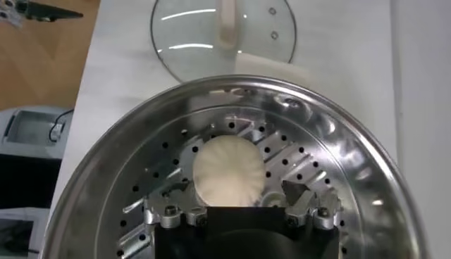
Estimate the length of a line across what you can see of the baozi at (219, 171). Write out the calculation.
Actual span: about 7.0 cm
Edges: (192, 171), (265, 171)
Span in pixels = 265 - 192 = 73 px
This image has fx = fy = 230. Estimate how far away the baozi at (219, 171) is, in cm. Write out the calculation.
Depth = focal length * actual span / span in pixels = 230 * 7.0 / 73 = 22.1 cm
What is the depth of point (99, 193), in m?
0.223
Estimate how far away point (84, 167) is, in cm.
17.6
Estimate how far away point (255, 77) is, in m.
0.214
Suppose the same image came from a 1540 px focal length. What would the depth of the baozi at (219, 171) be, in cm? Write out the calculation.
Depth = focal length * actual span / span in pixels = 1540 * 7.0 / 73 = 147.7 cm
